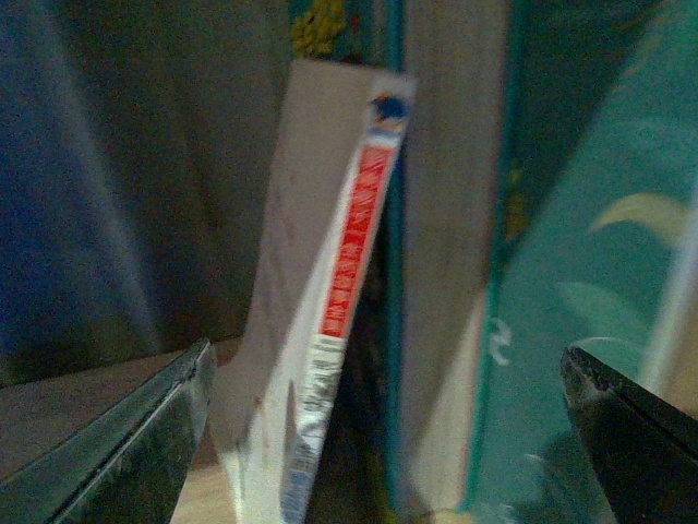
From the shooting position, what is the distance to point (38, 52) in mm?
330

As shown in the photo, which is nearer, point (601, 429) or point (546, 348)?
point (601, 429)

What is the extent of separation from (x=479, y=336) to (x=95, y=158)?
36.3 centimetres

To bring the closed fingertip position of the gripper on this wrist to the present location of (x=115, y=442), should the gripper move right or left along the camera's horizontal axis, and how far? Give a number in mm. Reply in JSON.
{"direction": "left", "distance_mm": 45}

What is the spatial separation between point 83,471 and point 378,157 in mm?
76

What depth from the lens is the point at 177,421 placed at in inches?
3.26

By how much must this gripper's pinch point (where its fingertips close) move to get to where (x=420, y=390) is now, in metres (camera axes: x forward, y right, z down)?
(0.068, 0.019, 0.026)

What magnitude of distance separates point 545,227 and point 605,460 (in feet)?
0.203

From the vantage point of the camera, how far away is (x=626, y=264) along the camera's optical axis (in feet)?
0.329

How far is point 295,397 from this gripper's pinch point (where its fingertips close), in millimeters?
40

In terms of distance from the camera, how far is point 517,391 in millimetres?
154

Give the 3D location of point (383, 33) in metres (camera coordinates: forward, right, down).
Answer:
(0.113, 0.009, -0.061)

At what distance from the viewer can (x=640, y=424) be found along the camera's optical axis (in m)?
0.078

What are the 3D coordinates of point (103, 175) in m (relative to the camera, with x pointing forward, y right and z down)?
(0.382, -0.217, -0.082)

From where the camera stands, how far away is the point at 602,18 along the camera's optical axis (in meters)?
0.094

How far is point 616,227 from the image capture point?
101mm

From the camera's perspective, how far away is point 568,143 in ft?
0.357

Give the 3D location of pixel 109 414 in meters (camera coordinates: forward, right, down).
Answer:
(0.074, -0.041, 0.025)

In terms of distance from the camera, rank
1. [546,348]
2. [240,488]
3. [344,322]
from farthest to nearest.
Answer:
[240,488]
[546,348]
[344,322]

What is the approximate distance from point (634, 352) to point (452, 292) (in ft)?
0.192

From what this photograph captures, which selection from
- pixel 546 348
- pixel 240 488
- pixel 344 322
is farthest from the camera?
pixel 240 488

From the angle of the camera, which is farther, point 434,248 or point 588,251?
point 434,248

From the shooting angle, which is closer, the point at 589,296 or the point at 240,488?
the point at 589,296

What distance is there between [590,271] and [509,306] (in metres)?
0.039

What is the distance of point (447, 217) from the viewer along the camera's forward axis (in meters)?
0.136

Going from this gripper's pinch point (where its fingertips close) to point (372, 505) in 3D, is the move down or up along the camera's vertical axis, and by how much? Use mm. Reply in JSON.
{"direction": "down", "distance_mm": 101}
